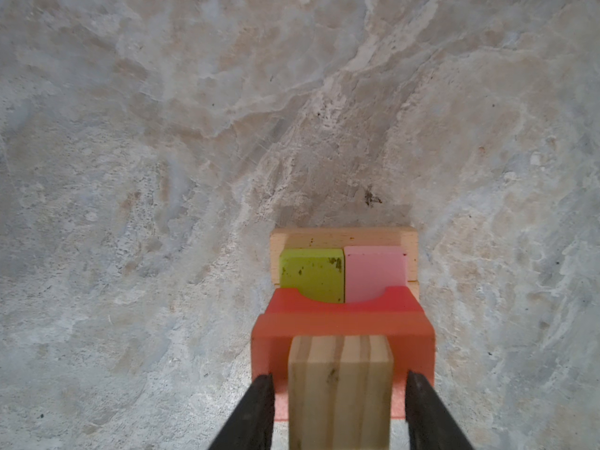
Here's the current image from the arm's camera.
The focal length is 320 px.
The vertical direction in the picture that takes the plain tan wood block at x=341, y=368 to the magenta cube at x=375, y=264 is up.
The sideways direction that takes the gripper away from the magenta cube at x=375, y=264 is left.
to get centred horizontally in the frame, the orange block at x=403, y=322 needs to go left.
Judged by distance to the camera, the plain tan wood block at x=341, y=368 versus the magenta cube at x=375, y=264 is closer.
